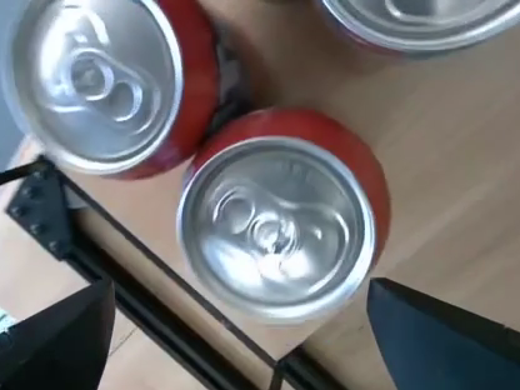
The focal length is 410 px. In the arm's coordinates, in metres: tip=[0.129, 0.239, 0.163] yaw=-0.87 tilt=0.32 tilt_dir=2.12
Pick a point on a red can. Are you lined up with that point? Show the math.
Red can: pixel (274, 231)
Spot straight below the gripper: (271, 248)
Error right in the image ≈ 0.001 m
Error up in the image ≈ 0.006 m
Image right, in the arm's axes = (cos(yaw), sin(yaw)) = (cos(-0.87), sin(-0.87)) = (0.645, -0.764)
Image up, in the arm's axes = (-sin(yaw), cos(yaw)) = (0.764, 0.645)
Move = error right * image right + error up * image up = 0.001 * (0.645, -0.764) + 0.006 * (0.764, 0.645) = (0.005, 0.003) m
Goal = tip + move = (0.129, 0.239) + (0.005, 0.003) = (0.134, 0.242) m
Length of the move = sqrt(0.005^2 + 0.003^2) = 0.006 m
Lined up (within 0.02 m)? 0.006 < 0.02, so yes
